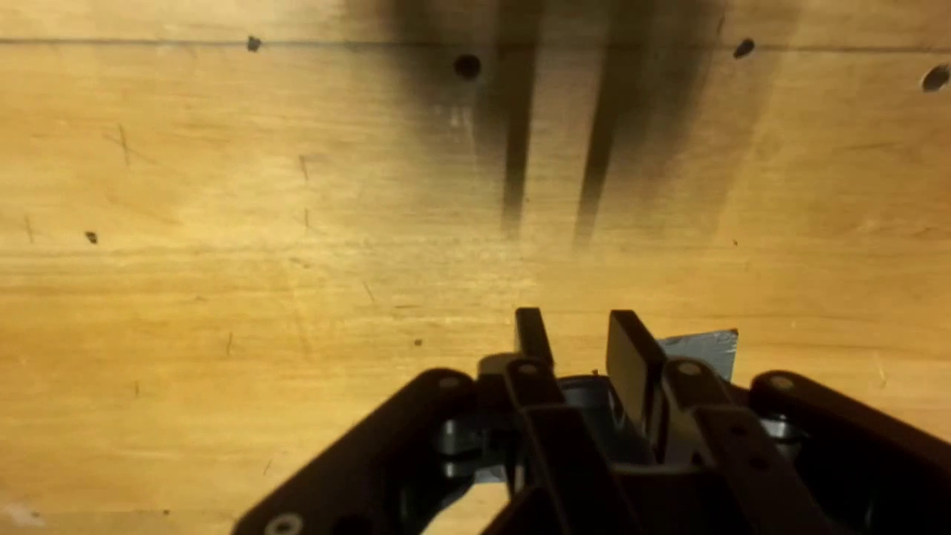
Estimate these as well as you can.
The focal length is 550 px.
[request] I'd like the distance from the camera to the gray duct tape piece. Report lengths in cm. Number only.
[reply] 27.3
